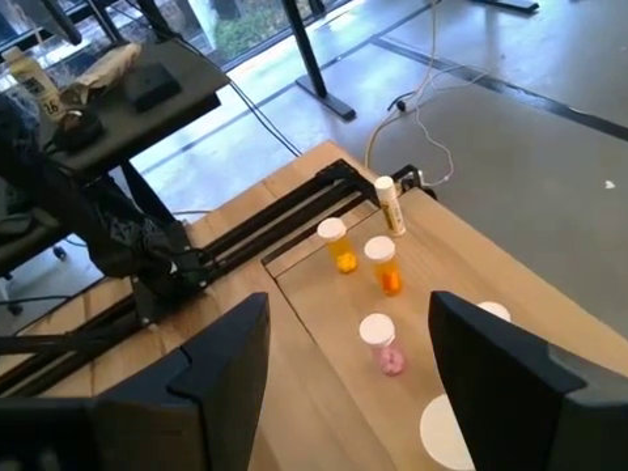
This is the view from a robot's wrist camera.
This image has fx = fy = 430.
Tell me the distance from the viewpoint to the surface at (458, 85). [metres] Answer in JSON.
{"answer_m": 2.377}
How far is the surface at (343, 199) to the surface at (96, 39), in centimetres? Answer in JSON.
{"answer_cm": 315.8}
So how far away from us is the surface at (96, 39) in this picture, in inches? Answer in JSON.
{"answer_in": 121.1}
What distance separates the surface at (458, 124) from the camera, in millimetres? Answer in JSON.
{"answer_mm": 2153}
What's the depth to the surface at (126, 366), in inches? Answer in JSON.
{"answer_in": 25.8}
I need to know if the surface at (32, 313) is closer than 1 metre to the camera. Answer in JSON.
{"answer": false}
